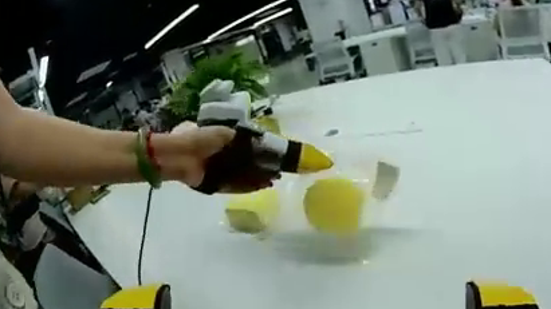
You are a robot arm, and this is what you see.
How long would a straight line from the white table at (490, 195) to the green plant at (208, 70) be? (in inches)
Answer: 36.4
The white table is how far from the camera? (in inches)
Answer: 13.9
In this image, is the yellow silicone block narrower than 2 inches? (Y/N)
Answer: N.
